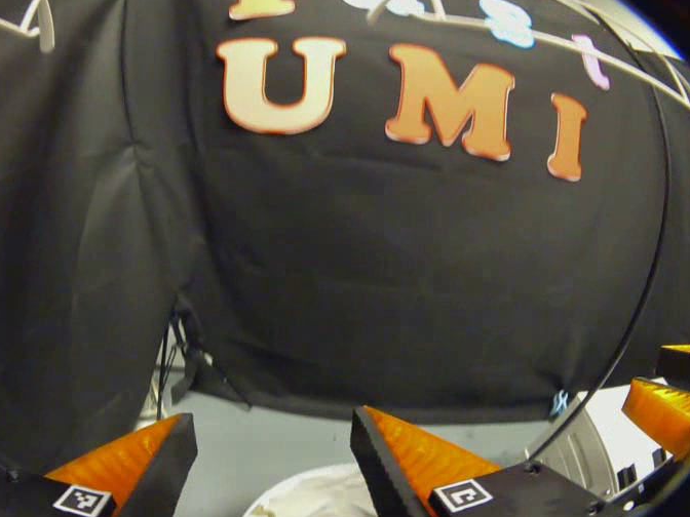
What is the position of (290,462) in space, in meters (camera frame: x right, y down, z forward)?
(-0.130, 0.716, 0.827)

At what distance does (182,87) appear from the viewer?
0.75 m

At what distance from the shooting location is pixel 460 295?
3.019 feet

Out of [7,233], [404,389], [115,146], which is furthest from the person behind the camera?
[404,389]

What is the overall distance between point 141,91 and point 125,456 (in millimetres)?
985

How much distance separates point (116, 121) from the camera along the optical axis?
658 mm

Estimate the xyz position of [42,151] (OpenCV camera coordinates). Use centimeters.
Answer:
(-62.2, -28.5, 44.2)

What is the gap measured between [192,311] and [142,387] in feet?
1.07

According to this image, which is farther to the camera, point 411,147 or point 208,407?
point 208,407

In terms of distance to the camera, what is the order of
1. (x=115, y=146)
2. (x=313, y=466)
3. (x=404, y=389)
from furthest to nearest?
(x=404, y=389), (x=313, y=466), (x=115, y=146)

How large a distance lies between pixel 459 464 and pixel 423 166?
808mm

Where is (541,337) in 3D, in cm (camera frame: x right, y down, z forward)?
(70.2, 28.8, 96.0)

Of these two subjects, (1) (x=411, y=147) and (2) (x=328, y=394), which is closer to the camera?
(1) (x=411, y=147)

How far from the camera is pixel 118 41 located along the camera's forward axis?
562 mm

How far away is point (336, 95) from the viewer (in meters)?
0.75

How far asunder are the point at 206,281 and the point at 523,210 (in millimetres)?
993

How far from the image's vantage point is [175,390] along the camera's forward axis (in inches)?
34.81

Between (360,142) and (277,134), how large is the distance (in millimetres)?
217

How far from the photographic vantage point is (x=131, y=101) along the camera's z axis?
0.67 metres

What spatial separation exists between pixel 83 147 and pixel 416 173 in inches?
33.42

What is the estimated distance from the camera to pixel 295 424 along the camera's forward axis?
0.97 meters

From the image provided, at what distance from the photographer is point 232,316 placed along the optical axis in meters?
1.00
